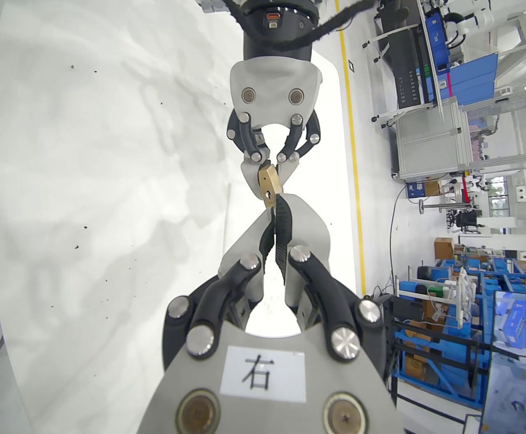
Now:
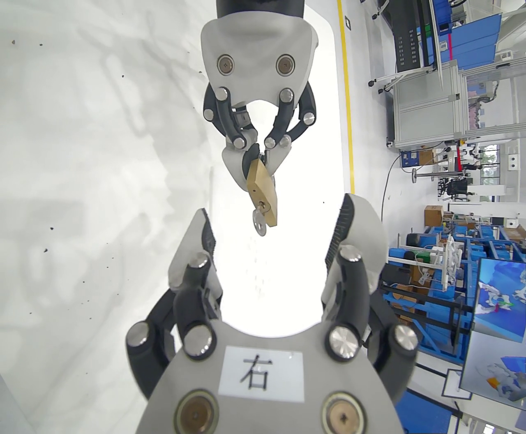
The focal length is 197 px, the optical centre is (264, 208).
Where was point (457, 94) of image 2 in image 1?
[458, 128]
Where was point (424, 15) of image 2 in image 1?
[423, 57]
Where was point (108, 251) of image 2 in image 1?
[129, 253]
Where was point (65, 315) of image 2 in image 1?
[81, 312]
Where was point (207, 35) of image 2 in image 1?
[235, 73]
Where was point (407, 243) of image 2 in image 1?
[419, 276]
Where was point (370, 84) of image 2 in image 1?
[373, 120]
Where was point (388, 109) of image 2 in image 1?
[391, 142]
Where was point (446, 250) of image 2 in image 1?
[459, 284]
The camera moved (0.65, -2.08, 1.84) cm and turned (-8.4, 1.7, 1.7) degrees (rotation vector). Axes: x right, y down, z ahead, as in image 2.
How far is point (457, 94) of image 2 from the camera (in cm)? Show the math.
Match in image 1: (458, 128)
Lens distortion: too large to triangulate
Estimated depth ≈ 201.1 cm
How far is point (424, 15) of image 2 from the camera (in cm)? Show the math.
Match in image 1: (423, 57)
Lens distortion: too large to triangulate
Estimated depth ≈ 188.5 cm
